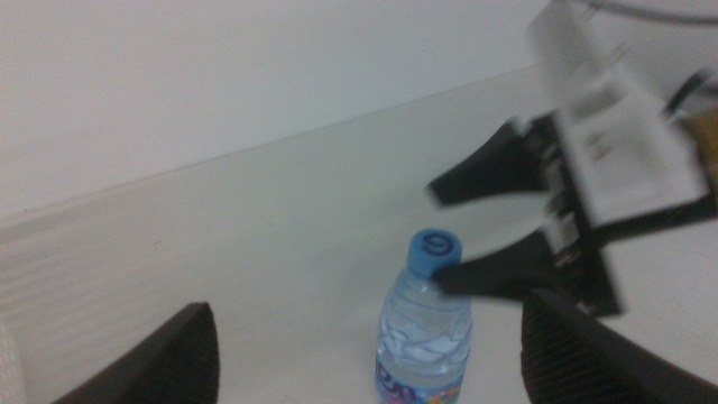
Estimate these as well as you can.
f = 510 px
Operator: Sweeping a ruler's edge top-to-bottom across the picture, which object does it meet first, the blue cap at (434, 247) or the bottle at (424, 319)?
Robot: The blue cap.
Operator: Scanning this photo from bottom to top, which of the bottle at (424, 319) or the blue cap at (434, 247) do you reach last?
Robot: The blue cap.
